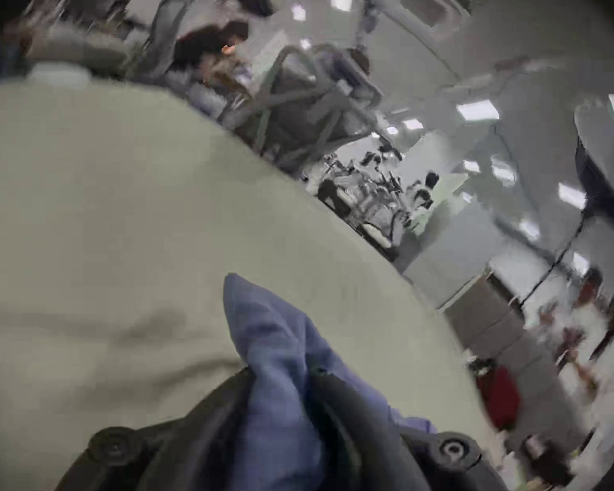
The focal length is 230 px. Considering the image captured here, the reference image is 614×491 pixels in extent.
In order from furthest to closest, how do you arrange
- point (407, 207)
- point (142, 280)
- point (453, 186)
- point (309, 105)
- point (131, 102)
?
1. point (453, 186)
2. point (407, 207)
3. point (309, 105)
4. point (131, 102)
5. point (142, 280)

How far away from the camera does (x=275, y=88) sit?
0.767 meters

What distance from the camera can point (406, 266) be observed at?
10.606 feet

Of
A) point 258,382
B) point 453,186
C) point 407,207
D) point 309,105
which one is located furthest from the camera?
point 453,186

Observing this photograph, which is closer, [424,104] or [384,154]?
[384,154]

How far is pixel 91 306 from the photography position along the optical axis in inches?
4.37

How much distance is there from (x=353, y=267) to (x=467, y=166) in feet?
22.414

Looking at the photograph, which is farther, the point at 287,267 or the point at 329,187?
the point at 329,187

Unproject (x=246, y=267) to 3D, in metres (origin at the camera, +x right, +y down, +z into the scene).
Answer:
(-0.080, 0.029, 0.292)

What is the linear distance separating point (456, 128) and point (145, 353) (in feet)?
23.121

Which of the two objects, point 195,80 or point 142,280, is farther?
point 195,80

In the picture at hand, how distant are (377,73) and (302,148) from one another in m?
7.178

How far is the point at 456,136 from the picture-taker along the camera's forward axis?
15.765 ft

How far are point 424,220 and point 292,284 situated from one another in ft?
12.304

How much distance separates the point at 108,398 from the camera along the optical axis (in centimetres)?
7.9

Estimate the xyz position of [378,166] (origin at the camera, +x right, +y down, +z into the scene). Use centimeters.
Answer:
(120.4, -132.5, 352.0)

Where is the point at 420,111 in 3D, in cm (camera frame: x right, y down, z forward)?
(344.9, -402.4, 549.7)

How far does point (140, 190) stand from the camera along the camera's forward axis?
0.245 metres

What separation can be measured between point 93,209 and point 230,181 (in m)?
0.336

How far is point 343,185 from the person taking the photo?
151.80 inches

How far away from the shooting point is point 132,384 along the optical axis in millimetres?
99

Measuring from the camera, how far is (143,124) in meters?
0.399

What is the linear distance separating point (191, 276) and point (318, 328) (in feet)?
0.598
